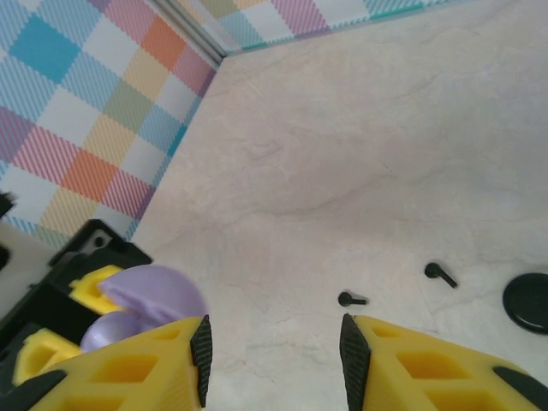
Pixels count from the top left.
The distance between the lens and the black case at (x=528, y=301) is 269 mm.
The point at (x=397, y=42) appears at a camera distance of 501 mm.
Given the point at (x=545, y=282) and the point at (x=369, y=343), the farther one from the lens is the point at (x=545, y=282).
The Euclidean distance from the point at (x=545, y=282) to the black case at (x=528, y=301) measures 20 mm.
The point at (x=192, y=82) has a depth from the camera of 851 mm.
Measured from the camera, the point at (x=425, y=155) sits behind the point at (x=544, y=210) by 93 mm.
